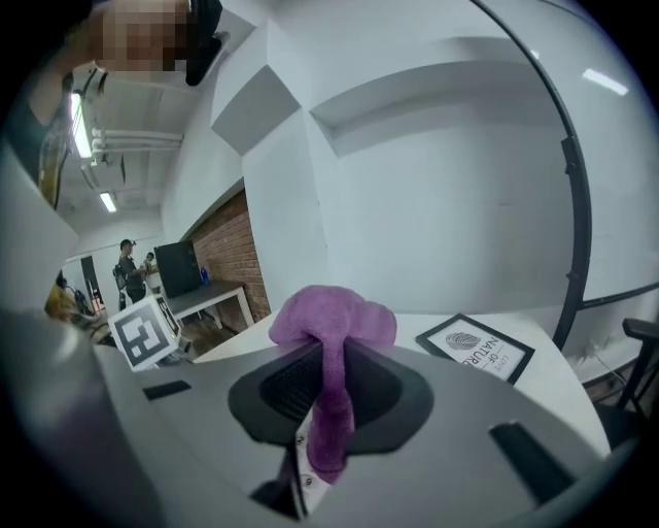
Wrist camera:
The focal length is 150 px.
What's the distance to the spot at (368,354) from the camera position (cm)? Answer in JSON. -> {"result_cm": 7.8}
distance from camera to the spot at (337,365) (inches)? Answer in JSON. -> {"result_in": 3.8}
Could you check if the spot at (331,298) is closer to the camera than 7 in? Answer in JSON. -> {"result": true}
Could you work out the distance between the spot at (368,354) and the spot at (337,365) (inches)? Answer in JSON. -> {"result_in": 1.3}
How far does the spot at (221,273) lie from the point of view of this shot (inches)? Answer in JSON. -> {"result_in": 58.5}
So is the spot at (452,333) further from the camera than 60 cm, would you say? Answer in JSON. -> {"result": false}
